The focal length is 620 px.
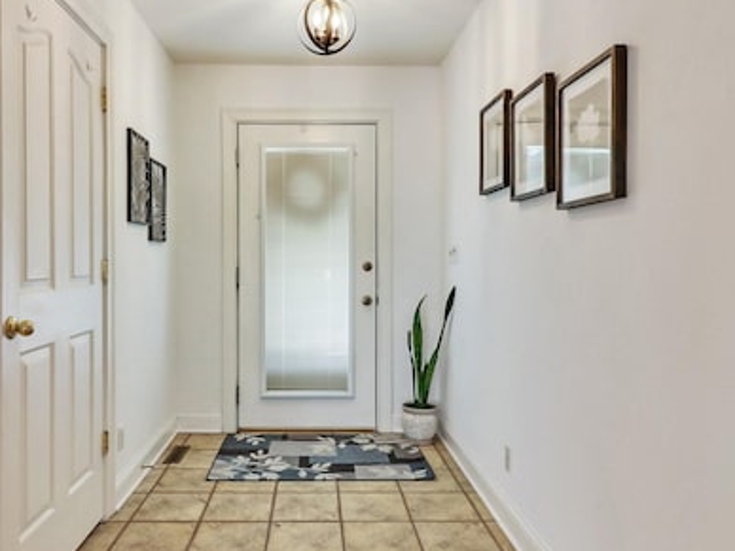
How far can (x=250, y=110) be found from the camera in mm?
3876

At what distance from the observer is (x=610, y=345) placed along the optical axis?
5.72 ft

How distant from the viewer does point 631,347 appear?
1.63 metres

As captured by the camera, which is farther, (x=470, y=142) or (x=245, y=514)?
(x=470, y=142)

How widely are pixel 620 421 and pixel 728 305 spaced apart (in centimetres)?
54

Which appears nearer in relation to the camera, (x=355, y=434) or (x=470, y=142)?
(x=470, y=142)

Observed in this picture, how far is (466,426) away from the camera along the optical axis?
329cm

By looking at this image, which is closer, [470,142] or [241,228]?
[470,142]

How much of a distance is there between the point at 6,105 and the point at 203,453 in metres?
2.34

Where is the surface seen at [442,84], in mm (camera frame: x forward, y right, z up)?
(3965, 461, 1208)

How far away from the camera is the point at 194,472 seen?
10.4 ft

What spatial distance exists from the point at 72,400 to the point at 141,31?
1912 millimetres

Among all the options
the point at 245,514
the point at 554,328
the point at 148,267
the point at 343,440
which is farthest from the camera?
the point at 343,440

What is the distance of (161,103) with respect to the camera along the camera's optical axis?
3518mm

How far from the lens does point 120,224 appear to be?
8.92ft

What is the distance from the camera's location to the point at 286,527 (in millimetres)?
2561

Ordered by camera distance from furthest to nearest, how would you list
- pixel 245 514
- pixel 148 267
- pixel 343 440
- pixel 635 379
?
pixel 343 440
pixel 148 267
pixel 245 514
pixel 635 379

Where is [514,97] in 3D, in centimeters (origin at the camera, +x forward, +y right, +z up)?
(256, 58, 72)

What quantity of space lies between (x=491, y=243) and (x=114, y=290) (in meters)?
1.70

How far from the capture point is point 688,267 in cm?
138

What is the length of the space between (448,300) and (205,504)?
5.74ft

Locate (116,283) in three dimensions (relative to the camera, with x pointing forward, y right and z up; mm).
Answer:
(2652, -1106, -34)

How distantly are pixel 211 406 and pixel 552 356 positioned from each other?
96.0 inches
